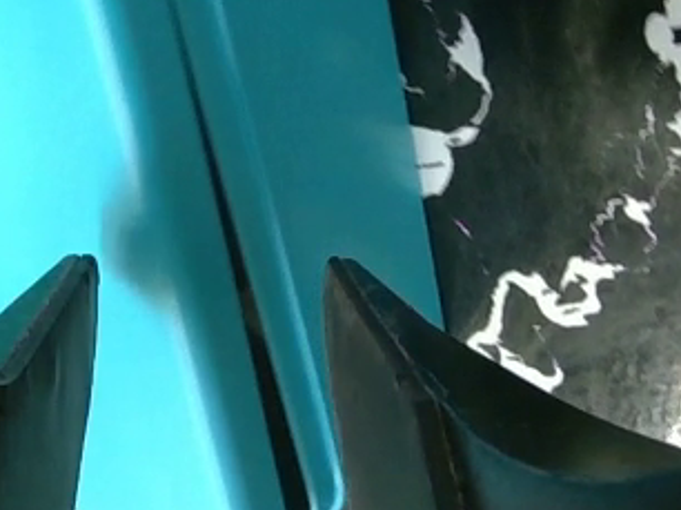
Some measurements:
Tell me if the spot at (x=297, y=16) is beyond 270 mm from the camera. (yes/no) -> No.
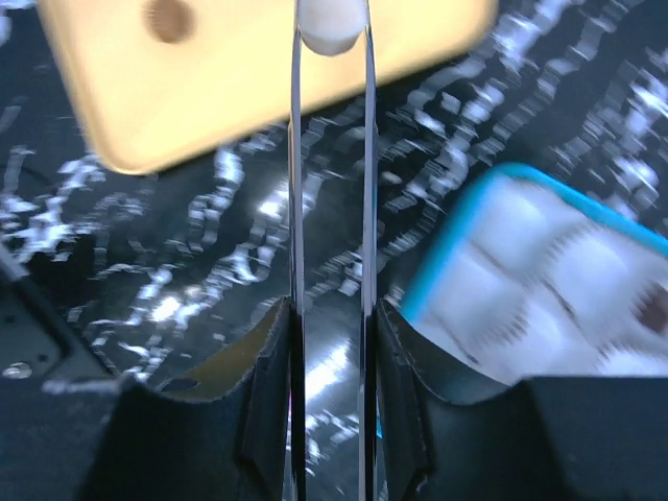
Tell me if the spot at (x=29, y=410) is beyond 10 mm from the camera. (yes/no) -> Yes.
